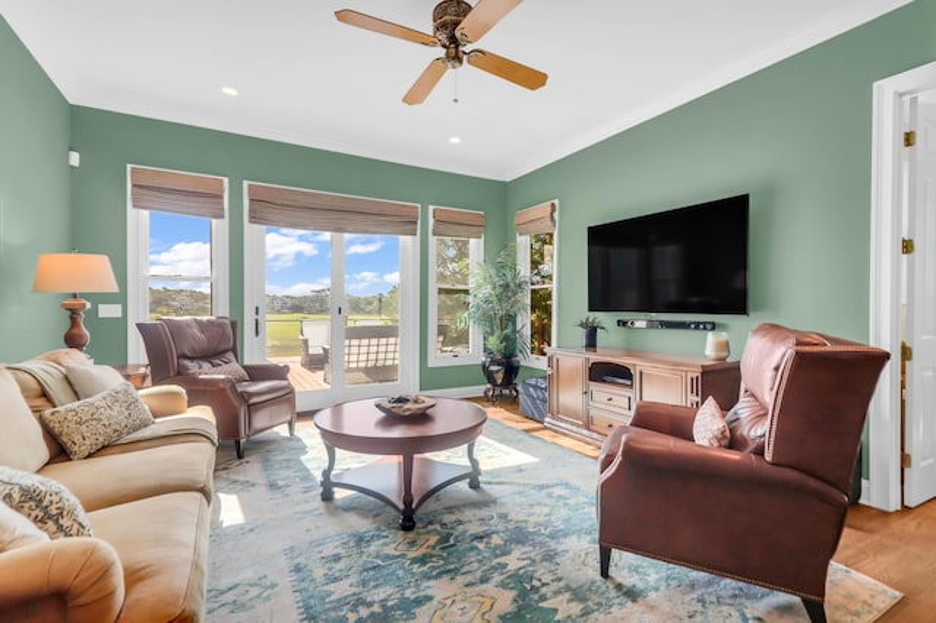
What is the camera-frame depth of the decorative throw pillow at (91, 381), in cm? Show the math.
Edge pixels: (68, 380), (125, 380)
Actual span parallel to the image plane ≈ 28.5 cm
Span in pixels = 125 - 68 = 57 px
Focal length ≈ 470 px
Distance from the camera = focal length × actual span / span in pixels = 470 × 28.5 / 57 = 235.0 cm
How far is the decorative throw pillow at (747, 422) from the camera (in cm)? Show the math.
Edge pixels: (747, 391), (747, 452)
Actual span parallel to the image plane ≈ 24.6 cm
Span in pixels = 452 - 391 = 61 px
Distance from the camera = focal length × actual span / span in pixels = 470 × 24.6 / 61 = 189.5 cm
